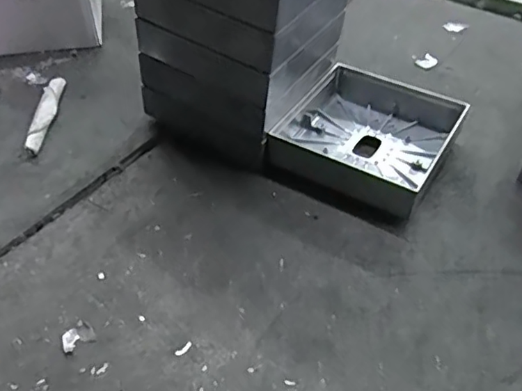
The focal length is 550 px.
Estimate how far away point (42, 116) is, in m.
0.522
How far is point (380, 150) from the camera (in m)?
0.471
